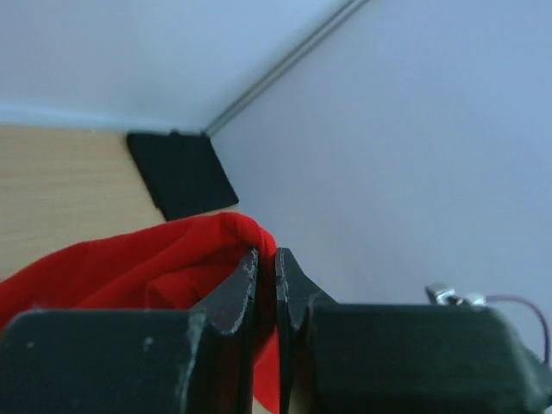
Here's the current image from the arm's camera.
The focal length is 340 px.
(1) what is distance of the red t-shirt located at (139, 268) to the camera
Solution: 14.5 cm
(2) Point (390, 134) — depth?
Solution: 77.7 cm
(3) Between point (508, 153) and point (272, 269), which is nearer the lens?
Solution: Point (272, 269)
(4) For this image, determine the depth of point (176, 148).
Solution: 81.4 cm
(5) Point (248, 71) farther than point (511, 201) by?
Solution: 16.2 cm
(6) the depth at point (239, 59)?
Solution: 78.8 cm
